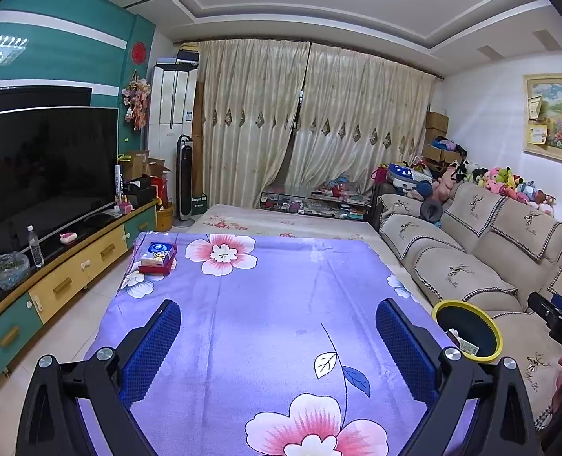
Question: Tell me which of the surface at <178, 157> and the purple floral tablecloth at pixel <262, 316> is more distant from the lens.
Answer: surface at <178, 157>

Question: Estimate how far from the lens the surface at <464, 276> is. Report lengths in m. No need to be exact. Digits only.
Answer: 1.0

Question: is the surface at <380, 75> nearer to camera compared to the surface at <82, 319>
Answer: no

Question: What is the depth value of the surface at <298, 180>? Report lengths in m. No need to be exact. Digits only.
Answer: 3.0

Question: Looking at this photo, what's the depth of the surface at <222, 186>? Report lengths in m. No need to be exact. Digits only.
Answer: 3.0

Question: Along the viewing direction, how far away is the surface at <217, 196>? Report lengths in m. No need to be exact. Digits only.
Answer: 3.0

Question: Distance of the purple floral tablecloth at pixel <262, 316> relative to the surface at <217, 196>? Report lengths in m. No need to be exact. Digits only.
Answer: 2.8

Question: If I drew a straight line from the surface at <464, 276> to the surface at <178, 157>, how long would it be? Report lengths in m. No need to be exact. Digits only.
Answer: 2.6

